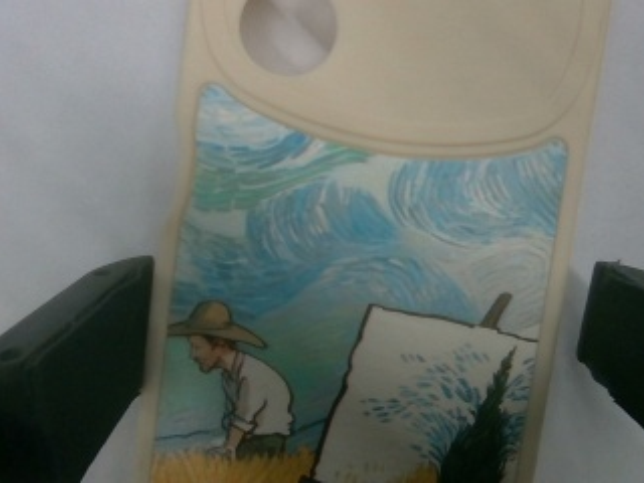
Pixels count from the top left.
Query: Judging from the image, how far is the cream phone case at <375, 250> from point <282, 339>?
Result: 2.4cm
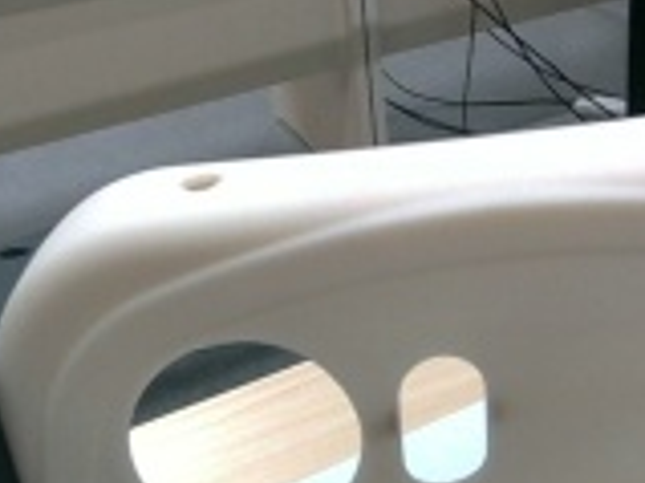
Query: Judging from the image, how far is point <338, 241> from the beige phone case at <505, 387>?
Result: 2.0cm
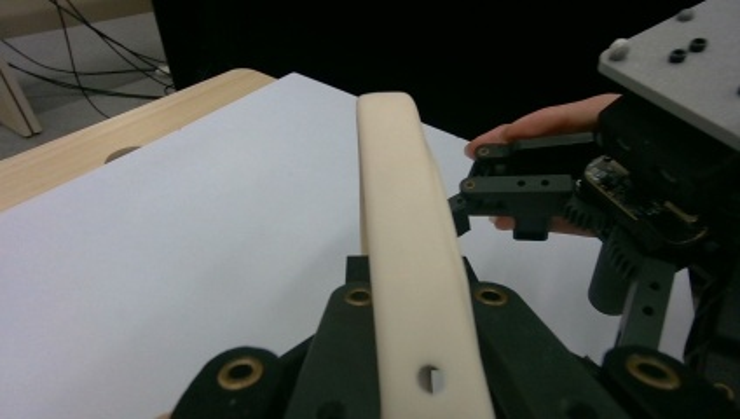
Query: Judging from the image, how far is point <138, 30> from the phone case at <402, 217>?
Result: 256.6cm
